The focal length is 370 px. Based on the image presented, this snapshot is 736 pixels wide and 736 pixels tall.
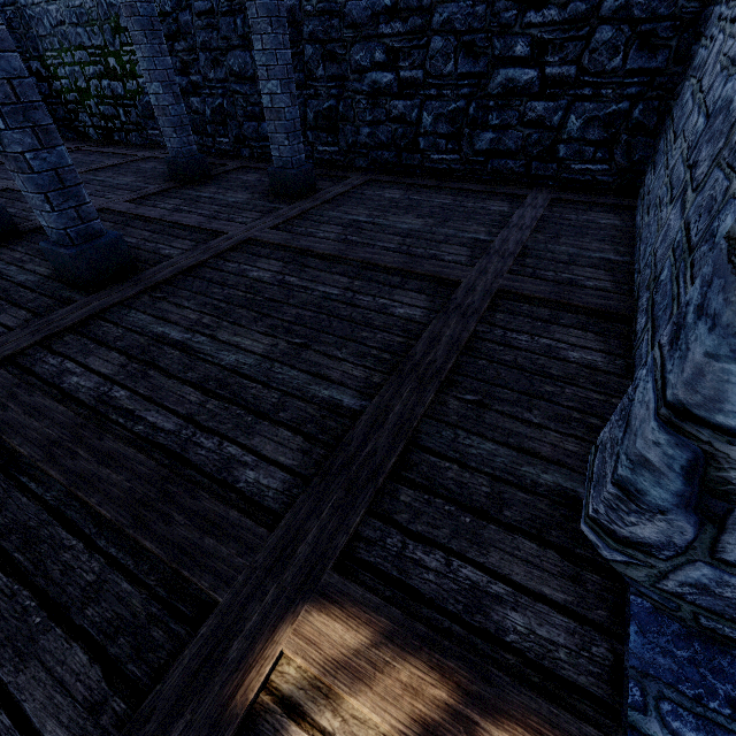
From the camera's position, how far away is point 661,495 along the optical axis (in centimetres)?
104

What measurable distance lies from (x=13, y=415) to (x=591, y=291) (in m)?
4.32

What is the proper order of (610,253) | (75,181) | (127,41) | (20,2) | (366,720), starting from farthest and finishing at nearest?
(20,2) → (127,41) → (610,253) → (75,181) → (366,720)

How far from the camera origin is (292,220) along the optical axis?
497 centimetres

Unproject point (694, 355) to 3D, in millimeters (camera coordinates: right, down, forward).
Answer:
(786, -29, 887)

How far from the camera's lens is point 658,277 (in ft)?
8.39

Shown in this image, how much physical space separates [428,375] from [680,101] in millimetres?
4747

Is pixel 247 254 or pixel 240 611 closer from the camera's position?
pixel 240 611

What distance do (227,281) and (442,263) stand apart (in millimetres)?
2148

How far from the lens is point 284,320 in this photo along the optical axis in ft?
10.1

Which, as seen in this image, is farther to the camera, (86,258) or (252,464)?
(86,258)

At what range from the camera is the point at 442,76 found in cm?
570

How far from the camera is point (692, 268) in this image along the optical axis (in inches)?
75.5

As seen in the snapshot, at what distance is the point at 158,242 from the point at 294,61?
477cm

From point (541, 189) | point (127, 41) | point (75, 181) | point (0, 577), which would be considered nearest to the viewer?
point (0, 577)

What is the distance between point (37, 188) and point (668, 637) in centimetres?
493

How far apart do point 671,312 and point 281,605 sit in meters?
2.44

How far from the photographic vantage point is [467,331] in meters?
2.78

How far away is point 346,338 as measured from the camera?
2.85 metres

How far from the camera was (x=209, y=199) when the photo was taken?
5.88m

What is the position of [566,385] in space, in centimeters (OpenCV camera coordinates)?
(126, 11, 235)

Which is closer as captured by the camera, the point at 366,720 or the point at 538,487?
the point at 366,720

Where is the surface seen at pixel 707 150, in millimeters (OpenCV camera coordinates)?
(2200, -1411, 2383)
